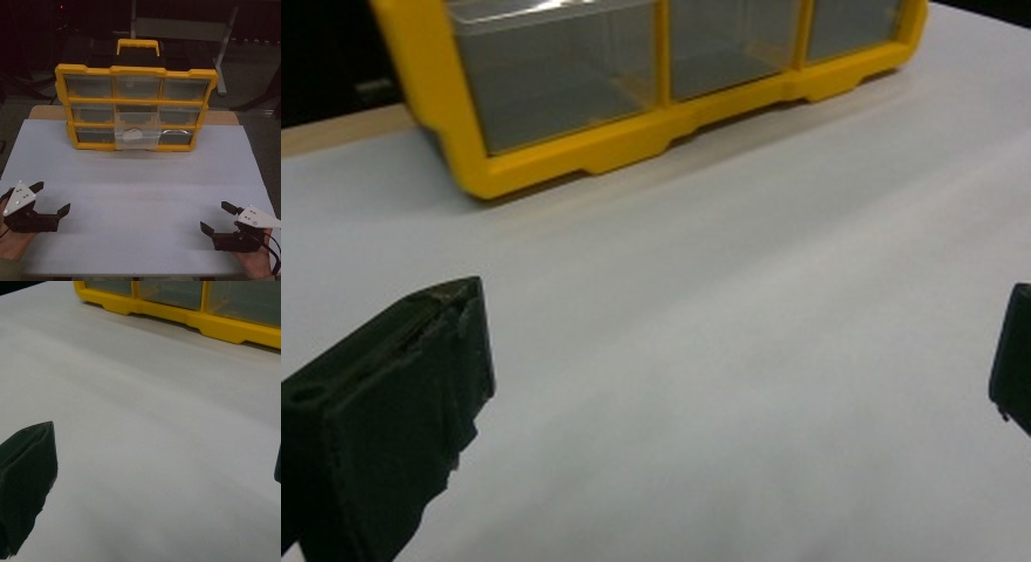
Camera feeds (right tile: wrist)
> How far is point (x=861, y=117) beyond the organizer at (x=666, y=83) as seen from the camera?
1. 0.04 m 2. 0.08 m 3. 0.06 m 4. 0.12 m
3
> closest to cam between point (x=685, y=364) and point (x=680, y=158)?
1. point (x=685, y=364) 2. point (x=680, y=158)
1
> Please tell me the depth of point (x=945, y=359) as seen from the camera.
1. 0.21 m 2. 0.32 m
1
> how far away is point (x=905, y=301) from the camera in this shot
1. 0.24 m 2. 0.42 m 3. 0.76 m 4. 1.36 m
1
